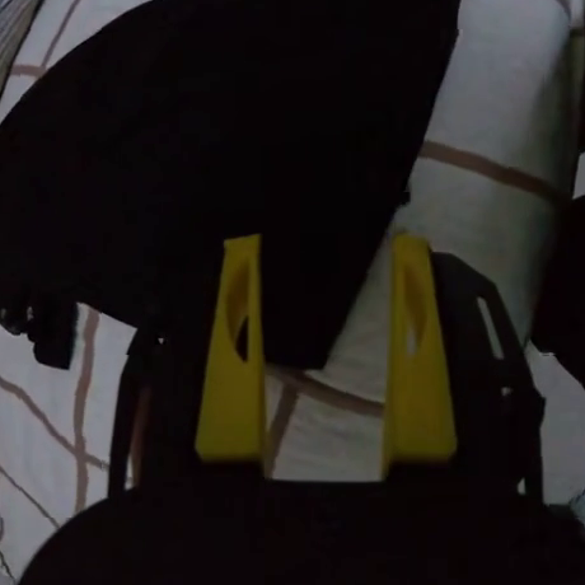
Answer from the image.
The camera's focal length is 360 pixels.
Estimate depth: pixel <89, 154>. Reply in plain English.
The distance from the camera to pixel <89, 154> is 266 mm.
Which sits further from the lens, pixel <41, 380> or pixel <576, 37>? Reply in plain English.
Of pixel <576, 37> and pixel <41, 380>, the one with the larger depth is pixel <41, 380>.
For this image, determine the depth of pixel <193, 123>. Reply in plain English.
Pixel <193, 123> lies at roughly 244 mm from the camera.
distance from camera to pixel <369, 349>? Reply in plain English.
The depth of pixel <369, 349> is 250 mm.
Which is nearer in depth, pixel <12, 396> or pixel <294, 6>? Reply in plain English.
In the comparison between pixel <12, 396> and pixel <294, 6>, the closer to the camera is pixel <294, 6>.
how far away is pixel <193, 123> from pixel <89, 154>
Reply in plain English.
Taking depth into account, pixel <89, 154> and pixel <193, 123> are 105 mm apart.
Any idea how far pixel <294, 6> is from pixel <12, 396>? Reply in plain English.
From pixel <294, 6> to pixel <12, 396> it is 523 mm.
